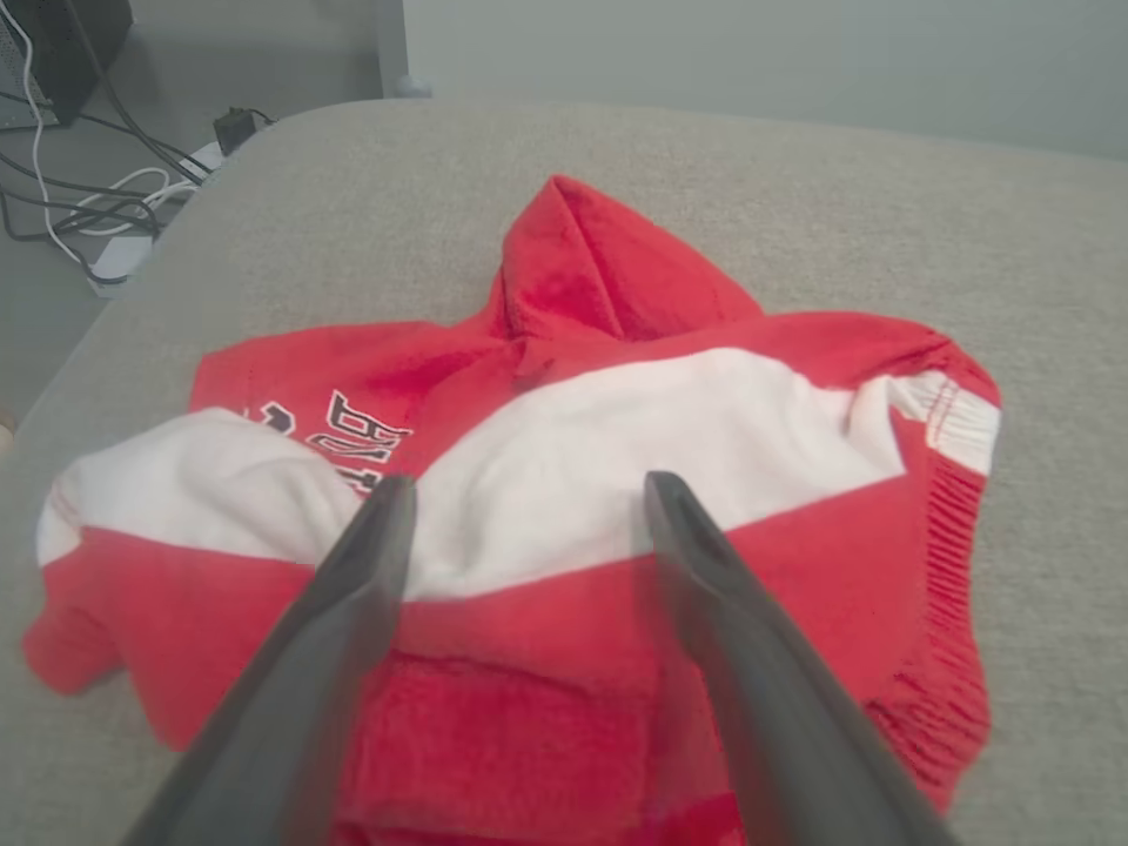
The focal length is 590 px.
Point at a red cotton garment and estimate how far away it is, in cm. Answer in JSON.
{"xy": [620, 371], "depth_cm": 11.7}
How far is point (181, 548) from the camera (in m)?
0.113
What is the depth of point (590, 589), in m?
0.092
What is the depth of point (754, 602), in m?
0.075
